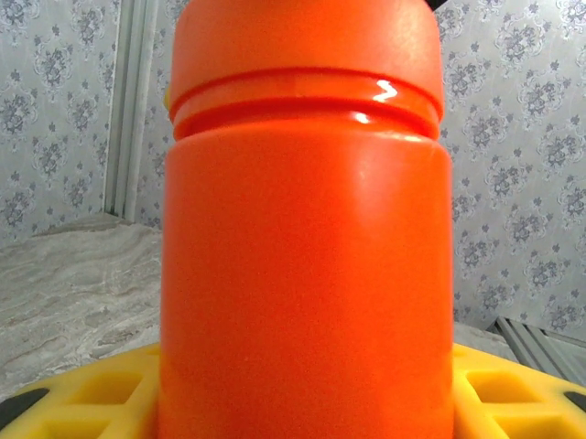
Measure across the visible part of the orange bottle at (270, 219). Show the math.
Actual span ≈ 4.6 cm
Endpoints: (164, 219), (450, 219)
Span in the image = 450 - 164 = 286 px
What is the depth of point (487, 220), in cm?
59.0
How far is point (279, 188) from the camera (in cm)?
4.6
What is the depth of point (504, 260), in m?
0.60
